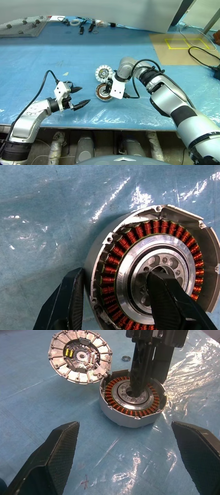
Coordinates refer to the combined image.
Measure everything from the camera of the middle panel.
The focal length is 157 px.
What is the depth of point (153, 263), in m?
0.100
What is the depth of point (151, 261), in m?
0.100
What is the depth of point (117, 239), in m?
0.094
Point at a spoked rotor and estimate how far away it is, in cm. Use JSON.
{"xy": [133, 247], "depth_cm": 9.4}
